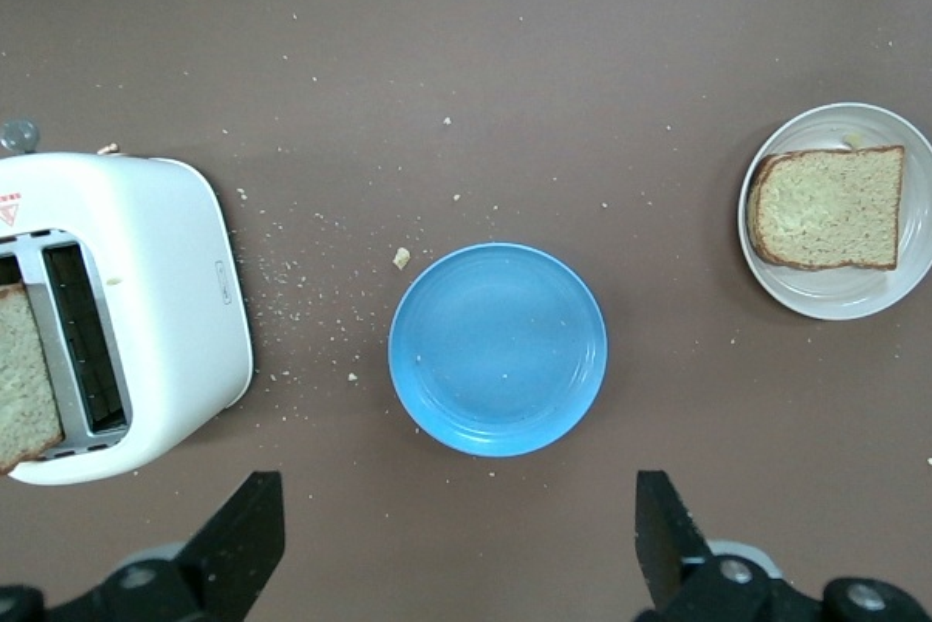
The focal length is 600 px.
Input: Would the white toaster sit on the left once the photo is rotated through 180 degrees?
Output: no
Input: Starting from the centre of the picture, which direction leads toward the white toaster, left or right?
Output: left
